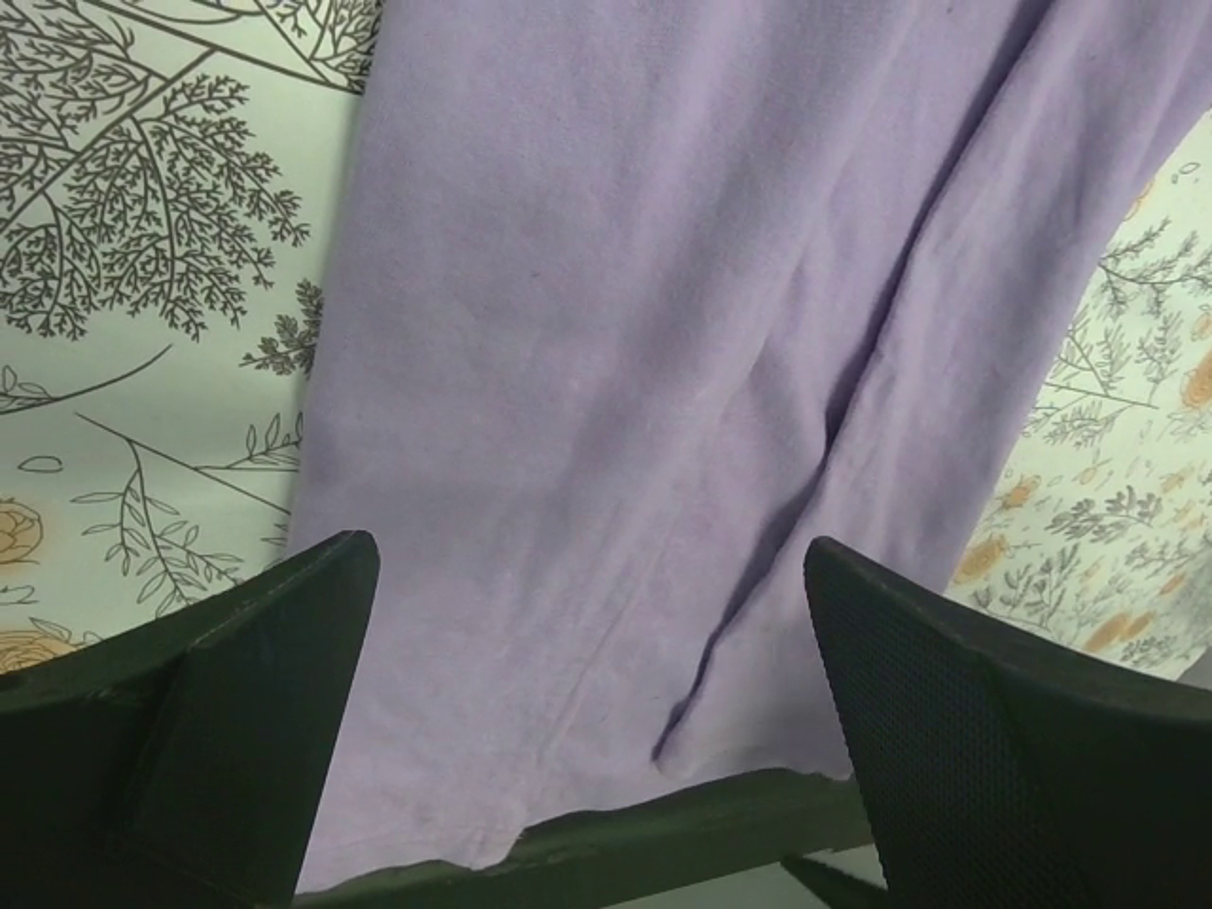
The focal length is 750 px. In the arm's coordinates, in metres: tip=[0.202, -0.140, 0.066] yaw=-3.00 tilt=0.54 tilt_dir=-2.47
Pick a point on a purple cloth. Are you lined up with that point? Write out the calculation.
Purple cloth: pixel (705, 283)
Spot straight below the gripper: (494, 429)
Gap right in the image ≈ 0.058 m
Gap up in the image ≈ 0.029 m
Image right, in the arm's axes = (cos(yaw), sin(yaw)) = (cos(-3.00), sin(-3.00)) = (-0.990, -0.141)
Image up, in the arm's axes = (-sin(yaw), cos(yaw)) = (0.141, -0.990)
Move = gap right × image right + gap up × image up = 0.058 × (-0.990, -0.141) + 0.029 × (0.141, -0.990) = (-0.053, -0.037) m
New position = tip + move = (0.202, -0.140) + (-0.053, -0.037) = (0.149, -0.177) m
Distance to move = √((-0.053)² + (-0.037)²) = 0.065 m
Lined up (within 0.02 m)? 0.065 ≥ 0.02, so no
